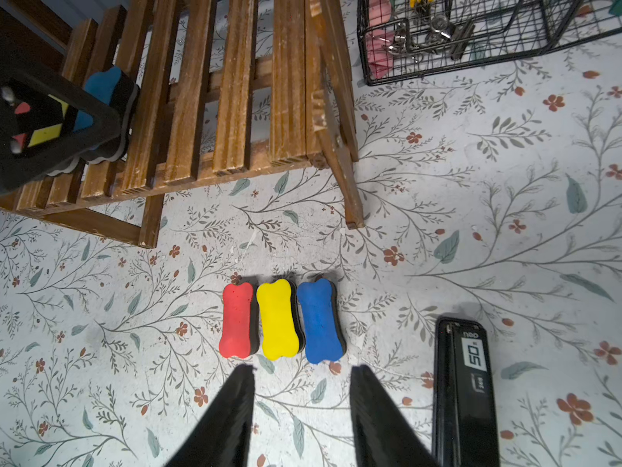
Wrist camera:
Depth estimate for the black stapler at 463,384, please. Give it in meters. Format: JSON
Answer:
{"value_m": 0.191}
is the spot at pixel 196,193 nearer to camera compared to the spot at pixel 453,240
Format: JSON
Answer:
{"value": false}
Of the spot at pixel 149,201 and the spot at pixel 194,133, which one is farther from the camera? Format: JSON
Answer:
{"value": "spot at pixel 149,201"}
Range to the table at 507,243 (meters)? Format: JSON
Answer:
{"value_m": 0.245}
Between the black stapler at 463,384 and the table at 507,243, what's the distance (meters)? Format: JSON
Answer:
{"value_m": 0.128}
